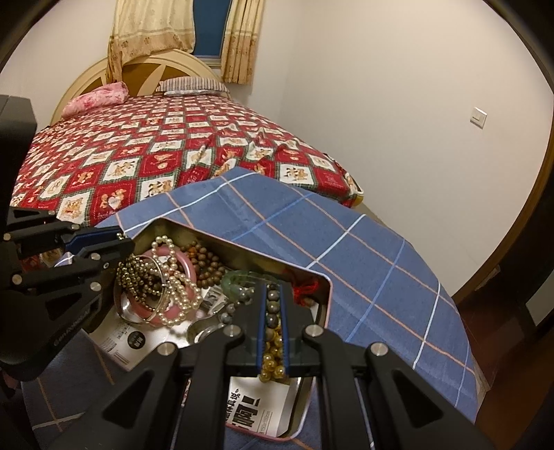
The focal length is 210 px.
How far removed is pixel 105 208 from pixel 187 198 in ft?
0.532

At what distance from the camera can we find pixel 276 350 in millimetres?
161

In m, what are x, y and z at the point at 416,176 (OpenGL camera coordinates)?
(0.884, 0.361, -1.031)

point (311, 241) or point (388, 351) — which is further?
point (311, 241)

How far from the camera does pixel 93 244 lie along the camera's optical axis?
0.112 m

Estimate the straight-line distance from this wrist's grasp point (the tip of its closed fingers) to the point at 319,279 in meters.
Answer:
0.081

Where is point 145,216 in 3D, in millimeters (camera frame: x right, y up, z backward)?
(-177, 28, -264)

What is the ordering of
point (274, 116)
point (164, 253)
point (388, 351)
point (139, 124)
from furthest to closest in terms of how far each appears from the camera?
1. point (274, 116)
2. point (139, 124)
3. point (164, 253)
4. point (388, 351)

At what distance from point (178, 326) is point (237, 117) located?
889 millimetres

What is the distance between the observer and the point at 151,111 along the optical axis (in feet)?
2.792

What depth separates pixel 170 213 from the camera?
27.8cm

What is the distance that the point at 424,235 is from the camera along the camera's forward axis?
1.059 meters

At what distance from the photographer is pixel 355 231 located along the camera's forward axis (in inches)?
12.86

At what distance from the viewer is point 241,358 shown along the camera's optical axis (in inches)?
2.57

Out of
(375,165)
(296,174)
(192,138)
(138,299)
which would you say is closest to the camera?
(138,299)

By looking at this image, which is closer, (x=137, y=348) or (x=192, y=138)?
(x=137, y=348)

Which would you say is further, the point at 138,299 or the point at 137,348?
the point at 138,299

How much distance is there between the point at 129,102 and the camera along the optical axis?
3.786 feet

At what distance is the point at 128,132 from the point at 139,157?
335 millimetres

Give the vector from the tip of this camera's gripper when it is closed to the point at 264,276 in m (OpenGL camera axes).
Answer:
(-0.007, -0.005, -0.086)

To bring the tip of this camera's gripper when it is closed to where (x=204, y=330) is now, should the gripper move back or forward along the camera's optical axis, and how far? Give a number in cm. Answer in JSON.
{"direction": "forward", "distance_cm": 4.1}

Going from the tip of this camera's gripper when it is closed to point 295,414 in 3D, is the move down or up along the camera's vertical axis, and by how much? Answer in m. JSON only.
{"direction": "down", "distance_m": 0.104}

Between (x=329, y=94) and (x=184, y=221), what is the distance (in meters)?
1.807

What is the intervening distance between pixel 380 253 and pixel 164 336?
310 millimetres

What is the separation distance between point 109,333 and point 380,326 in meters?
0.290

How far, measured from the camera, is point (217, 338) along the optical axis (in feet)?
0.232

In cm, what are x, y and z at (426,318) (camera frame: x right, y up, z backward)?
(21.3, -11.3, -21.5)
